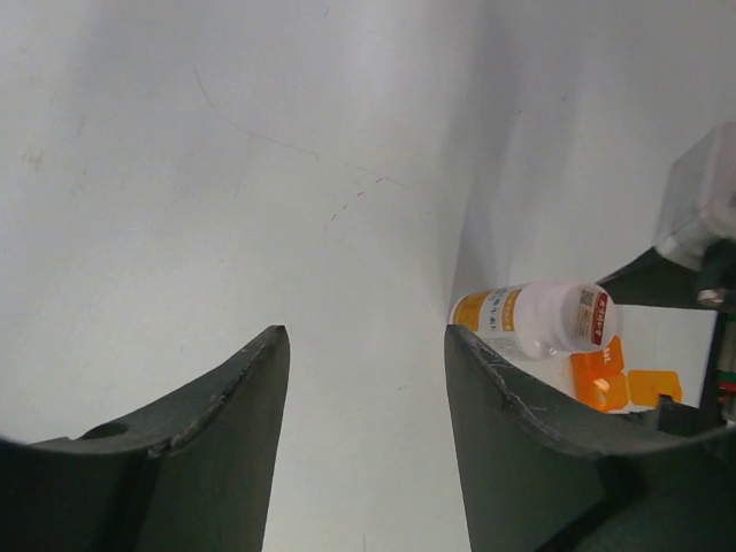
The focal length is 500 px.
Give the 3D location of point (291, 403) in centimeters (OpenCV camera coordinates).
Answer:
(-4.7, 7.8, 30.5)

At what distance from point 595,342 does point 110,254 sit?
271 mm

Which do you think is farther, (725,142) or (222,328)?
(222,328)

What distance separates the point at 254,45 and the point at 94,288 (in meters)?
0.185

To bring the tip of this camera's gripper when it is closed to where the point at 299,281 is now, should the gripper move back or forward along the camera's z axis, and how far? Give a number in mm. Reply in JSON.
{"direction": "forward", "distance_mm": 168}

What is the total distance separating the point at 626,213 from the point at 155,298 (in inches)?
16.10

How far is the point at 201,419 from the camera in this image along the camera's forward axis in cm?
8.1

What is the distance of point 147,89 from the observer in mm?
294

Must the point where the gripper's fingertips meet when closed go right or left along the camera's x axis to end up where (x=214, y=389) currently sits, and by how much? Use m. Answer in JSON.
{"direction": "left", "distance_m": 0.029}

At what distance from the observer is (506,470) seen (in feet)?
0.260

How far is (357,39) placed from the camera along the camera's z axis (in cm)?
36.0

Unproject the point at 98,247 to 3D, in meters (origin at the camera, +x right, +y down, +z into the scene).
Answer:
(-0.149, -0.016, 0.272)

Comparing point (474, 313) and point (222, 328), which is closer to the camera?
point (222, 328)

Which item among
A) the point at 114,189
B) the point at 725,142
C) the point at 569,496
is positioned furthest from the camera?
the point at 114,189

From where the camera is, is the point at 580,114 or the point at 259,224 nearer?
the point at 259,224

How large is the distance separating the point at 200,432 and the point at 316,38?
13.08 inches

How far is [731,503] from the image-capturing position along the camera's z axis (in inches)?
1.37

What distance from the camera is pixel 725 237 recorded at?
0.141 meters

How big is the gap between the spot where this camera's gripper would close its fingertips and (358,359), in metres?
0.182

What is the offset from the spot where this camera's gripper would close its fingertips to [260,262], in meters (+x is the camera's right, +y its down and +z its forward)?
(-0.066, -0.027, 0.159)

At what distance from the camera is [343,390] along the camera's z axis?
320mm

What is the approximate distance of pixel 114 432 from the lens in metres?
0.073

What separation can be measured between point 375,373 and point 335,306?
0.052m

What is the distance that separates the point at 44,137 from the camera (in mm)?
268

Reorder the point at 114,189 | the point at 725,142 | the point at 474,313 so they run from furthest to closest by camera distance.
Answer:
the point at 474,313, the point at 114,189, the point at 725,142

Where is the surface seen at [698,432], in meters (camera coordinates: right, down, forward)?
(0.116, 0.055, 0.171)

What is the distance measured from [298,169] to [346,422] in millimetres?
168
